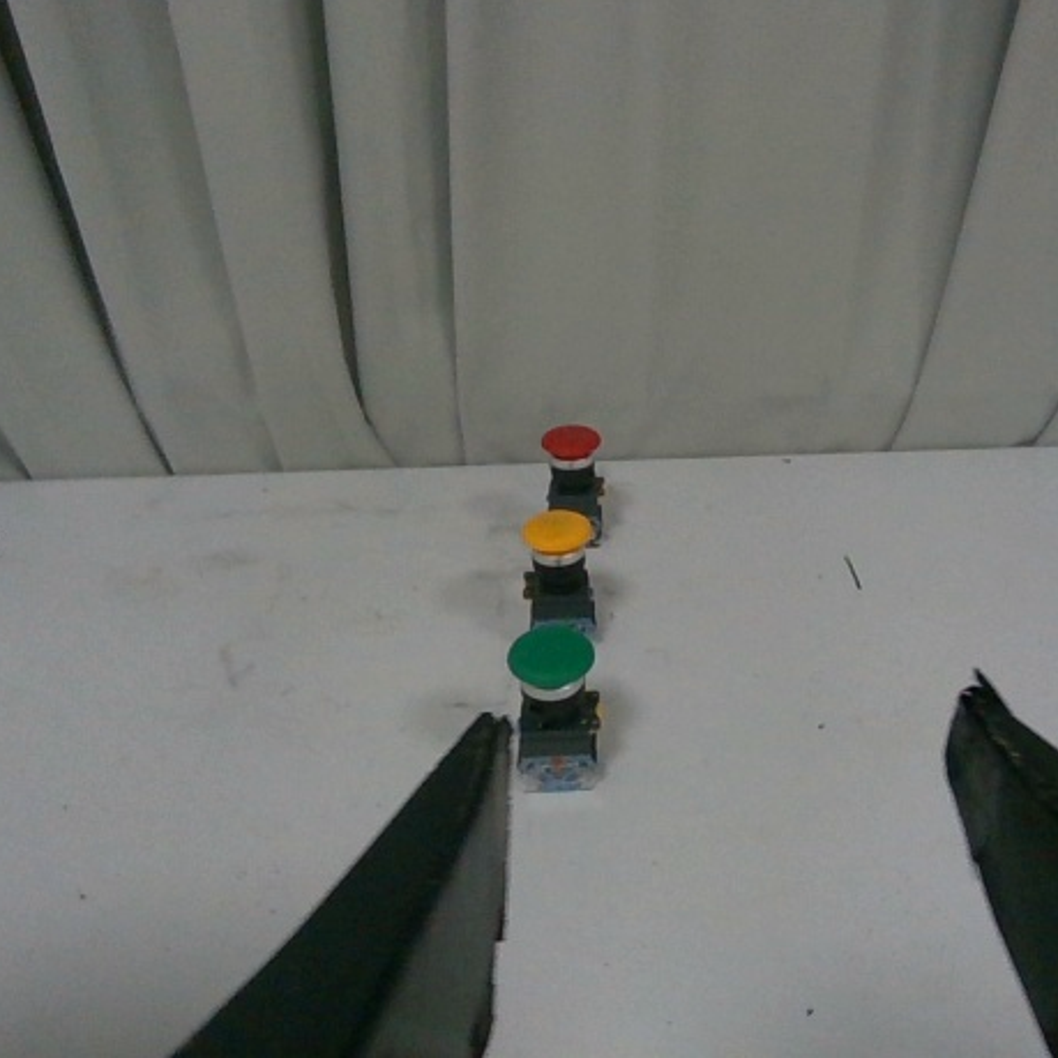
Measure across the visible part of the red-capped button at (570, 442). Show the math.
Real size ~ 3.6 cm
Edge pixels: (542, 442), (600, 442)
Size in the image = 600 - 542 = 58 px
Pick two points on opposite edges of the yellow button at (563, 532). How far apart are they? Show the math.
Real size ~ 3.6 cm
Edge pixels: (524, 532), (591, 532)
Size in the image = 591 - 524 = 67 px
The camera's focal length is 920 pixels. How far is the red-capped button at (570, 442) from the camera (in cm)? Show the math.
Depth = focal length * real size / size in the image = 920 * 3.6 / 58 = 57.1 cm
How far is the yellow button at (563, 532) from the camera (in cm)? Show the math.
Depth = focal length * real size / size in the image = 920 * 3.6 / 67 = 49.4 cm
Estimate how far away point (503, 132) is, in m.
0.56
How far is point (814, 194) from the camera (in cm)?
58.6
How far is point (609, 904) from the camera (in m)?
0.38
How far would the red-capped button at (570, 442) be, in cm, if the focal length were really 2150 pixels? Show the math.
Depth = focal length * real size / size in the image = 2150 * 3.6 / 58 = 133.4 cm
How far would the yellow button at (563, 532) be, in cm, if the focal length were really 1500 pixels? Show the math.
Depth = focal length * real size / size in the image = 1500 * 3.6 / 67 = 80.6 cm
